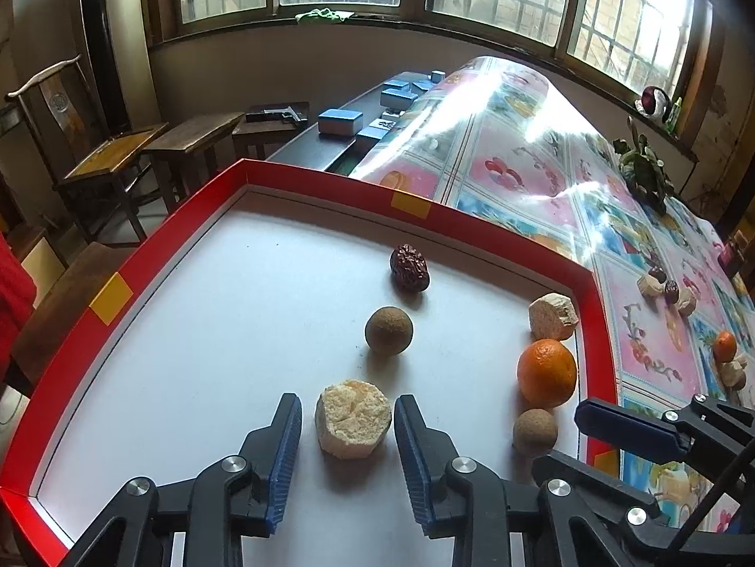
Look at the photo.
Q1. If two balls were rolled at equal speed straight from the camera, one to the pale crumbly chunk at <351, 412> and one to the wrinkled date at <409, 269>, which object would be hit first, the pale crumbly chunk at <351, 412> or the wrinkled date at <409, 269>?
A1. The pale crumbly chunk

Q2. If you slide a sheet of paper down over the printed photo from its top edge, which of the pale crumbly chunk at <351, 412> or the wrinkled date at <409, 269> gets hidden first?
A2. The wrinkled date

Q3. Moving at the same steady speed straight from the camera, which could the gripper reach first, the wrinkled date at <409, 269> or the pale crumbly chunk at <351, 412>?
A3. The pale crumbly chunk

